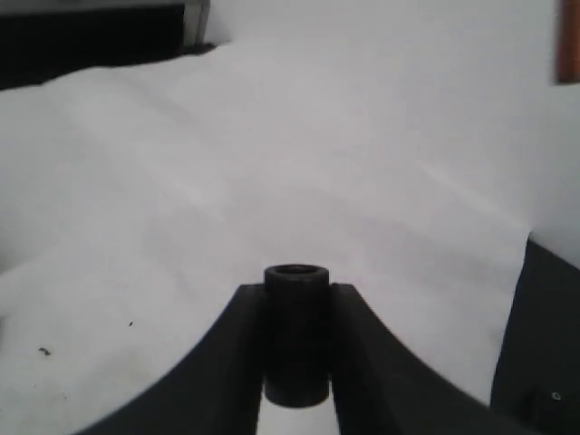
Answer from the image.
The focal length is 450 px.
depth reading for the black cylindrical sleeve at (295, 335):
11 centimetres
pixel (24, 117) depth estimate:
52 centimetres
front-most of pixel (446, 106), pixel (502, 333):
pixel (502, 333)
